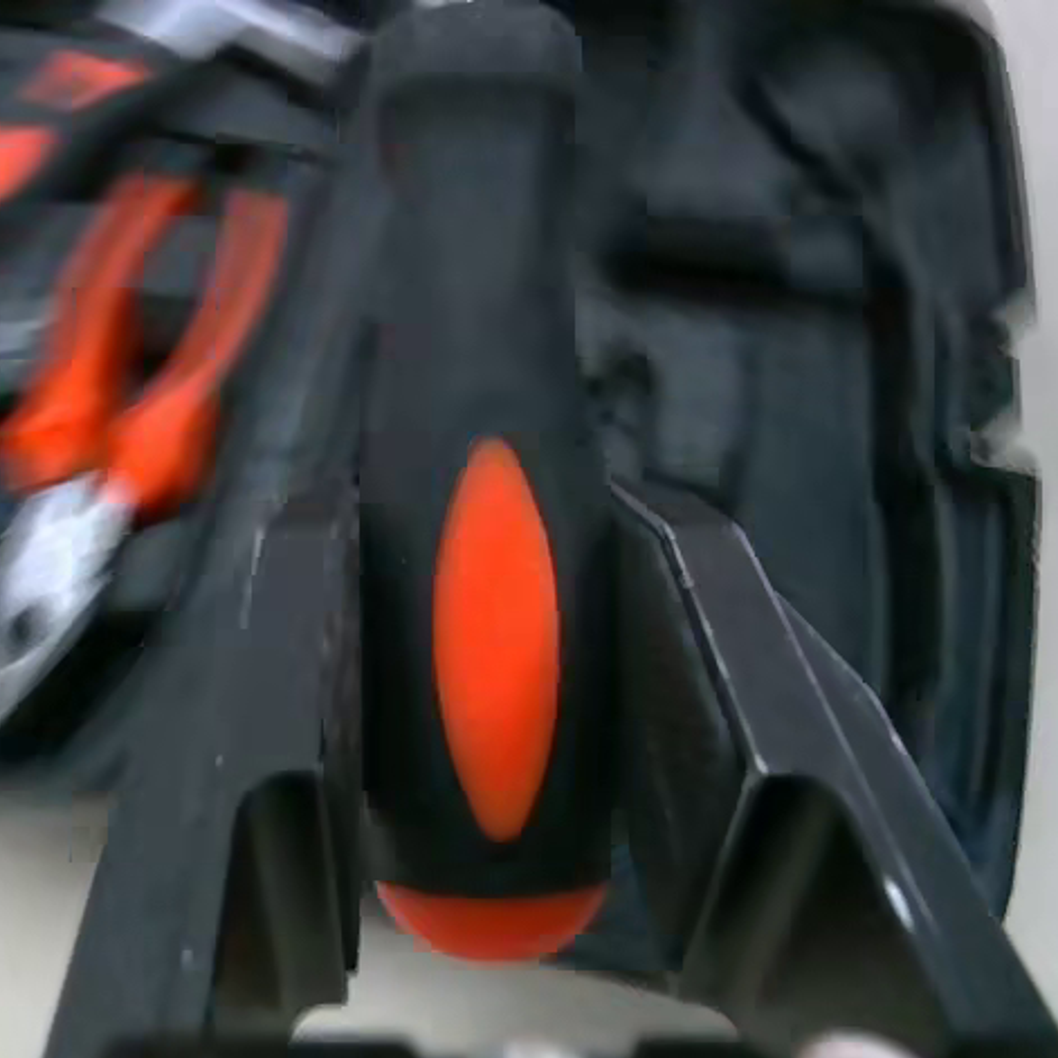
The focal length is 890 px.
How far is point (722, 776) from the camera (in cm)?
5.8
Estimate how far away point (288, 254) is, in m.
0.23
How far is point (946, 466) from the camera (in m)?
0.20
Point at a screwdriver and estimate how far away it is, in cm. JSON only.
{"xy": [484, 484], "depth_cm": 7.8}
